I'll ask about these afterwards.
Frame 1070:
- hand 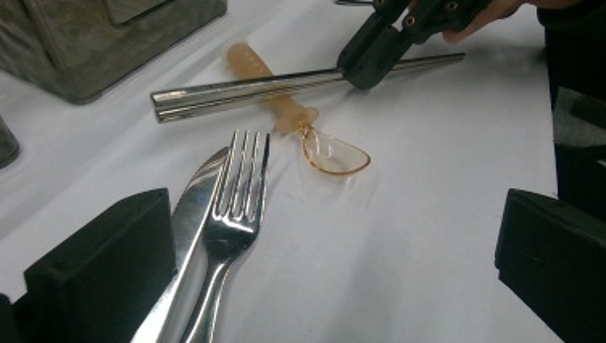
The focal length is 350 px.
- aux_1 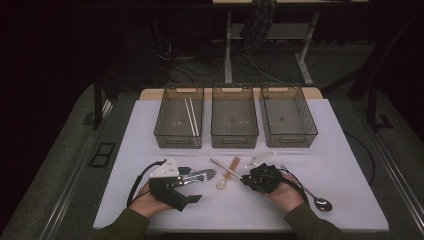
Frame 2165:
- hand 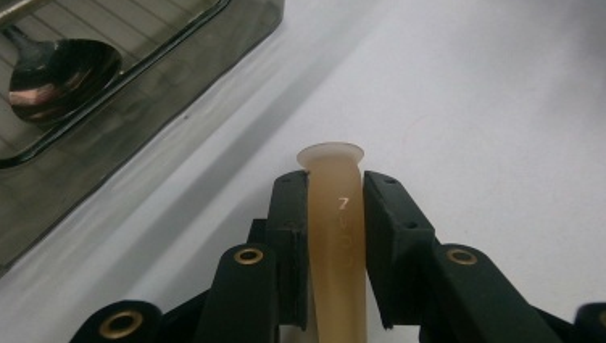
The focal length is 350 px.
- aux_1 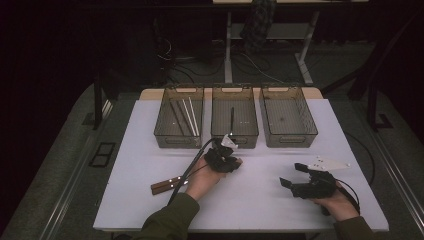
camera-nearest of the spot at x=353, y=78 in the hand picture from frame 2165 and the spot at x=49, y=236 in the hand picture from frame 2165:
the spot at x=49, y=236 in the hand picture from frame 2165
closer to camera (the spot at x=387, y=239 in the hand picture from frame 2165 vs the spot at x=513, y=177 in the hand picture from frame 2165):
the spot at x=387, y=239 in the hand picture from frame 2165
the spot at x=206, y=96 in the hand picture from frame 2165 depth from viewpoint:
13.2cm
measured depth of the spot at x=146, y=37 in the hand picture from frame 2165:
13.1cm
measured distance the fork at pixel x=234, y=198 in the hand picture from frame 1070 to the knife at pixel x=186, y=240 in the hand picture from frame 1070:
2.9cm
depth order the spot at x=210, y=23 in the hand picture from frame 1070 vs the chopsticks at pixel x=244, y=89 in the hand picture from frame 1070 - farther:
the spot at x=210, y=23 in the hand picture from frame 1070
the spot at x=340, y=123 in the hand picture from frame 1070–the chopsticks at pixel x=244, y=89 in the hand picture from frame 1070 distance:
6.1cm
